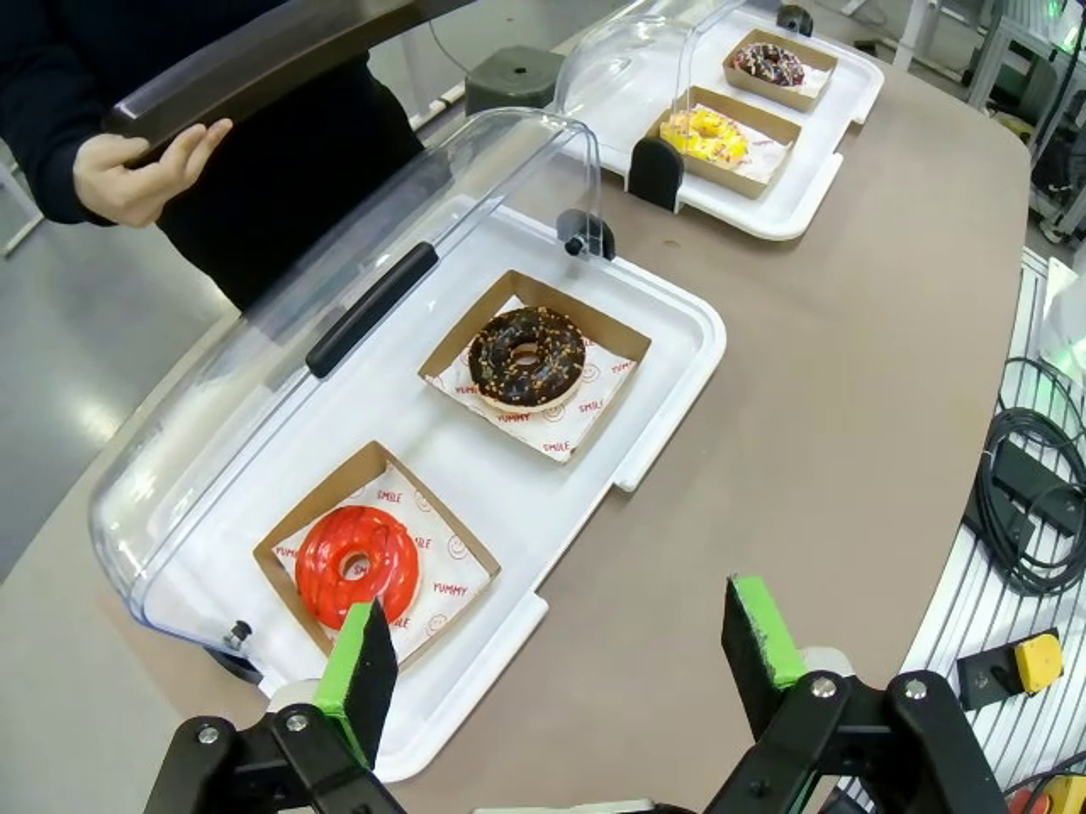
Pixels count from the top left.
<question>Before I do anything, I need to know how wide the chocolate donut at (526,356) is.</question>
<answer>~0.091 m</answer>
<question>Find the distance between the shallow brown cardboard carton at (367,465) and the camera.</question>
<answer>~0.456 m</answer>
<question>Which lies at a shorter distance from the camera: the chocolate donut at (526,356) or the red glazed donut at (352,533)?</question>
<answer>the red glazed donut</answer>
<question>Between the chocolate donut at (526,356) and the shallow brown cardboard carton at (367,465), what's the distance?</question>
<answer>~0.151 m</answer>
